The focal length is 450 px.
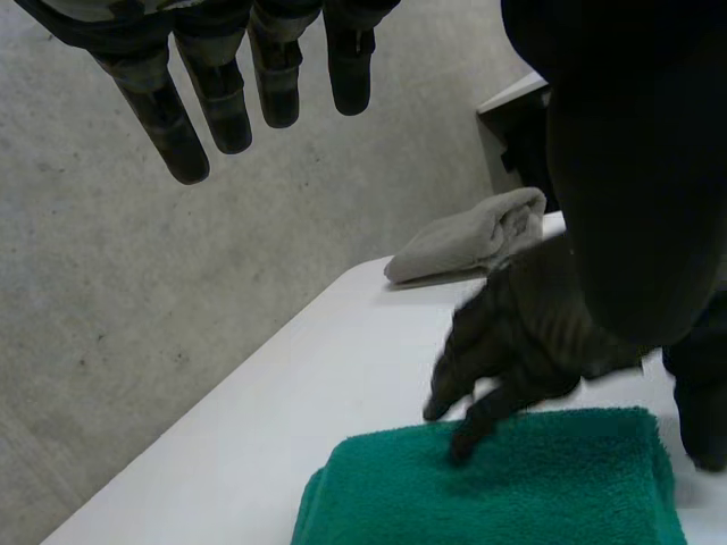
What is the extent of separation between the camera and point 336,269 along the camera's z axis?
99.0cm

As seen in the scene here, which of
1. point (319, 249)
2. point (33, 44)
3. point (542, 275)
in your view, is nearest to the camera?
point (542, 275)

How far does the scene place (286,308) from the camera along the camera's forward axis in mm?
869

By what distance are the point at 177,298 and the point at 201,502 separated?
13.90 inches

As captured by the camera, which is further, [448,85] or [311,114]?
[448,85]

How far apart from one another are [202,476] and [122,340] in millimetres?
260

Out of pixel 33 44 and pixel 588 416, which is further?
pixel 33 44

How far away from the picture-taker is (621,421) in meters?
0.26

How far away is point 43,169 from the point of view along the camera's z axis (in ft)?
1.96

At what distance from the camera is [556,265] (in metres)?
0.23

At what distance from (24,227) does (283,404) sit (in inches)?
16.01

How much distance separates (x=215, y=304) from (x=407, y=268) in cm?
33.3

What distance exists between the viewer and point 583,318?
8.36 inches

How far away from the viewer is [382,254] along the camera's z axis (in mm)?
1121

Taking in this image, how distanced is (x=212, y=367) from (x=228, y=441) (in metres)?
0.23

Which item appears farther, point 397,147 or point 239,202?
point 397,147

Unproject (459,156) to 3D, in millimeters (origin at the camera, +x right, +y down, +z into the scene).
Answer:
(323, -411, 1520)

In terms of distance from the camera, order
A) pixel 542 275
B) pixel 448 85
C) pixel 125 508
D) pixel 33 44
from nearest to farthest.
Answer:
pixel 542 275, pixel 125 508, pixel 33 44, pixel 448 85

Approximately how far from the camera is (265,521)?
0.38 metres

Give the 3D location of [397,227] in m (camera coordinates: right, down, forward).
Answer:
(0.086, -0.129, 1.186)

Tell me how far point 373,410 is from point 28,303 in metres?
0.46

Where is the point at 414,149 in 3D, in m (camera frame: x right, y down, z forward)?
(0.145, -0.374, 1.309)

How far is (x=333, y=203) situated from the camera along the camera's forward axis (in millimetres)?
1017
